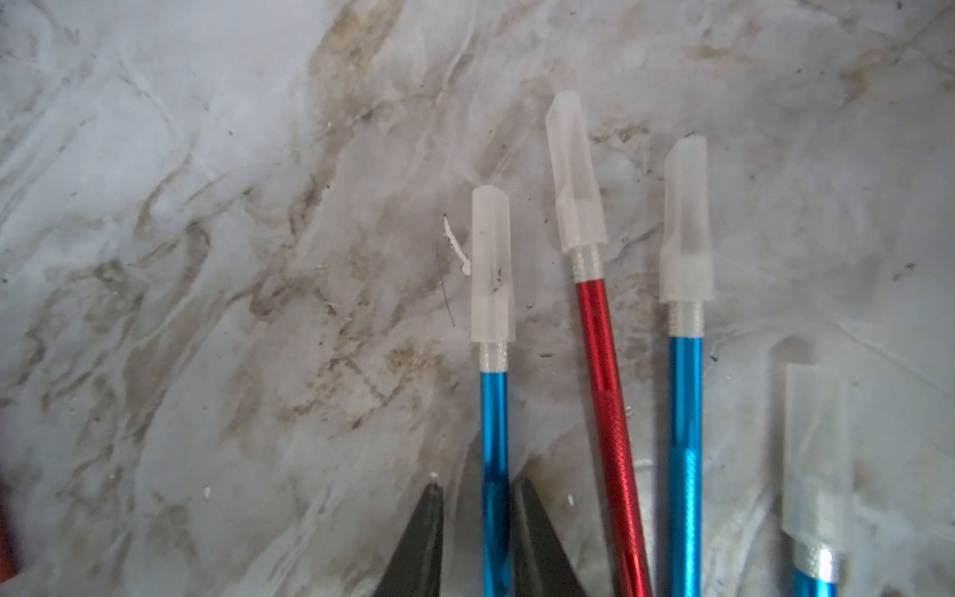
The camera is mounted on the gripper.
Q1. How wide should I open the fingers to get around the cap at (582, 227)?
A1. 1.0 cm

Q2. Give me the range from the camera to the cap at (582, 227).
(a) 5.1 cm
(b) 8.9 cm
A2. b

